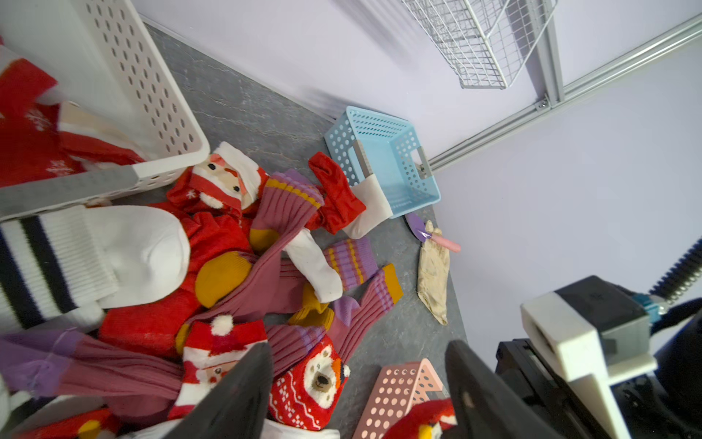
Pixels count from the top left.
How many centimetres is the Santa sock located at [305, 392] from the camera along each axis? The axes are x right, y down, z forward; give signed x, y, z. [-5.3, 18.1, 27.2]
